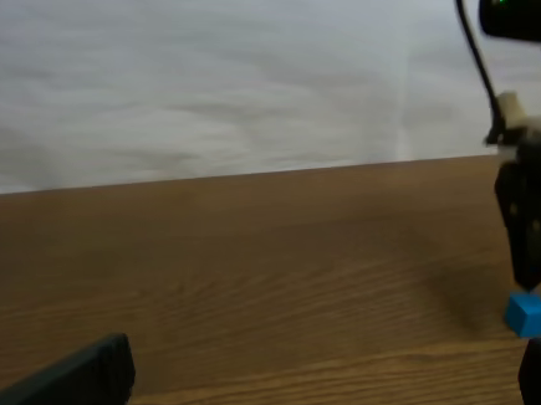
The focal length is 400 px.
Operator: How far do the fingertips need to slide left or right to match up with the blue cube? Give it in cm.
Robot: right by 15.5
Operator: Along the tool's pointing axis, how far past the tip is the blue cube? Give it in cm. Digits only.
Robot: 19.5
